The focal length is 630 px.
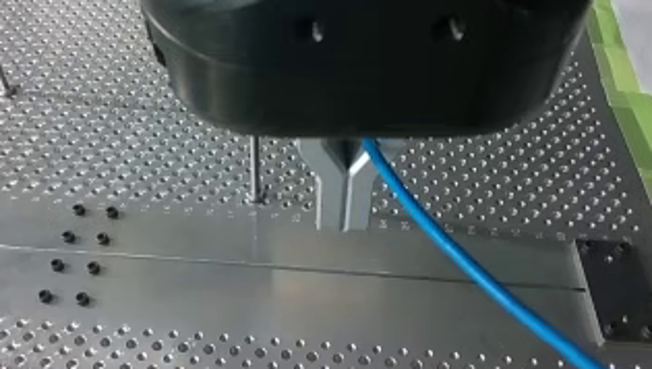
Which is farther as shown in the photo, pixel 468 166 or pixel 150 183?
pixel 468 166

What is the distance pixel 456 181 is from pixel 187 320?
0.948 ft

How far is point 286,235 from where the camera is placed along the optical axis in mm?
563

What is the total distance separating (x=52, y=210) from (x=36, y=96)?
166mm

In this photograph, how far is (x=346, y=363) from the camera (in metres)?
0.485

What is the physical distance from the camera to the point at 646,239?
1.932 ft

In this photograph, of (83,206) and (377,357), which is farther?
(83,206)

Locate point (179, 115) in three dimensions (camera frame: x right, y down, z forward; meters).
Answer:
(-0.155, -0.073, 0.657)

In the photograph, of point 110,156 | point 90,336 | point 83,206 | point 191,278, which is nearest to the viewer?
point 90,336

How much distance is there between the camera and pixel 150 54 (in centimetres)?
72.1

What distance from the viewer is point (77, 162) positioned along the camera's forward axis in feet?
1.973

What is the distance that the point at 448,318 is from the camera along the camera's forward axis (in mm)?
519

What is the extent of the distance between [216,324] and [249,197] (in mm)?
133

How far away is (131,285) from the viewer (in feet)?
1.695

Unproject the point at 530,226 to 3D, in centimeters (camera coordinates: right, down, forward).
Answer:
(18.7, 3.9, 58.9)

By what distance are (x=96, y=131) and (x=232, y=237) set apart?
0.648 ft

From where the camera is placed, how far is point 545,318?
1.730 ft

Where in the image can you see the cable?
(470, 274)
